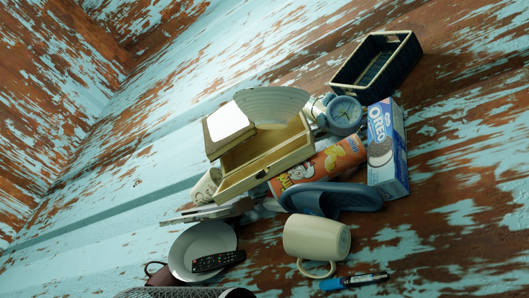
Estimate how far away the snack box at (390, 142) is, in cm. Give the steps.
Edge pixels: (383, 99), (390, 201)
Physical size ≈ 20.1 cm
Size in the image = √((390 − 383)² + (201 − 99)²) = 102 px
Focal length ≈ 380 px
Depth = focal length × physical size ÷ size in the image = 380 × 20.1 ÷ 102 = 74.9 cm
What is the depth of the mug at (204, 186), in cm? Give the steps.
Edge pixels: (221, 171), (194, 203)
Physical size ≈ 12.2 cm
Size in the image = √((221 − 194)² + (203 − 171)²) = 42 px
Depth = focal length × physical size ÷ size in the image = 380 × 12.2 ÷ 42 = 110.4 cm
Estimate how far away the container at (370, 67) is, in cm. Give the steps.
Edge pixels: (411, 30), (355, 98)
Physical size ≈ 21.6 cm
Size in the image = √((411 − 355)² + (98 − 30)²) = 88 px
Depth = focal length × physical size ÷ size in the image = 380 × 21.6 ÷ 88 = 93.3 cm
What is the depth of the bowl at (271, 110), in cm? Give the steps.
Edge pixels: (232, 97), (310, 97)
Physical size ≈ 17.6 cm
Size in the image = 310 − 232 = 78 px
Depth = focal length × physical size ÷ size in the image = 380 × 17.6 ÷ 78 = 85.7 cm
